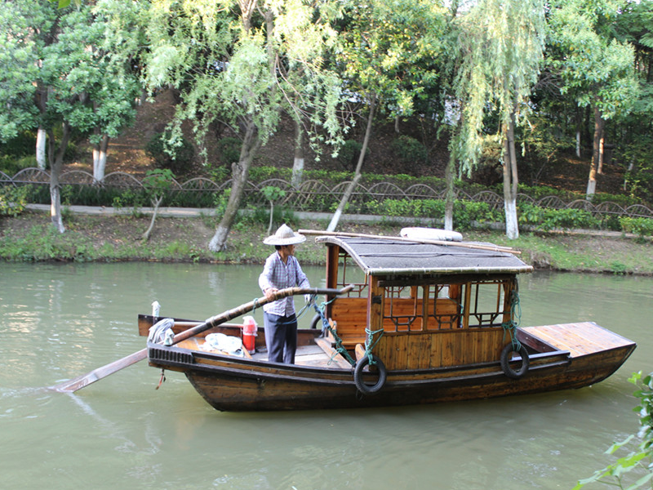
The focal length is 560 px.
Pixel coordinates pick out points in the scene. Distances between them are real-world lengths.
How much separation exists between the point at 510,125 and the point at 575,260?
451cm

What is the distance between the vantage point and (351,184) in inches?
666

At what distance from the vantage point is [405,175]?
63.4 feet

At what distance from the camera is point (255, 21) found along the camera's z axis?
16997mm

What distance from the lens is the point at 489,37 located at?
14747mm

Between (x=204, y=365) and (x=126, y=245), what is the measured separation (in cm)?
983

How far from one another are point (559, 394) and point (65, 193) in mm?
13441

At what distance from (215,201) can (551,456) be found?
12.9m

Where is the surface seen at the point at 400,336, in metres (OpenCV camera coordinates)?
(0.83, 1.03, 6.32)

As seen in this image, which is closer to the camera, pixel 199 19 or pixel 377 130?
pixel 199 19

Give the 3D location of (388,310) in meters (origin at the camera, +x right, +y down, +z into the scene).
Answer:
(0.83, 0.89, 7.55)

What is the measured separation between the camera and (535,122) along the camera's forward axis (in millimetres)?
18709

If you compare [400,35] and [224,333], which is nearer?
[224,333]

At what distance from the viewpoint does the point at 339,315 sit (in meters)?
7.47

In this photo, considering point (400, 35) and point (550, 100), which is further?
point (550, 100)

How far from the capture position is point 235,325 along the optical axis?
7.32 m

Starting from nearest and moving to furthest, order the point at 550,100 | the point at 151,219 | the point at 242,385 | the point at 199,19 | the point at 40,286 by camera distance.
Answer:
the point at 242,385, the point at 40,286, the point at 199,19, the point at 151,219, the point at 550,100

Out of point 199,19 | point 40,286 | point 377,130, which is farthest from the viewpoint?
point 377,130

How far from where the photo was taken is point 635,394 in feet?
8.32

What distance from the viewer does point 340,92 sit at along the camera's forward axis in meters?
14.6

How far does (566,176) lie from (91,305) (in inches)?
858

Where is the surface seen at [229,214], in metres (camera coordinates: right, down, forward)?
(-2.55, -0.81, 14.87)

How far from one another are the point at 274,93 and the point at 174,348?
924 cm
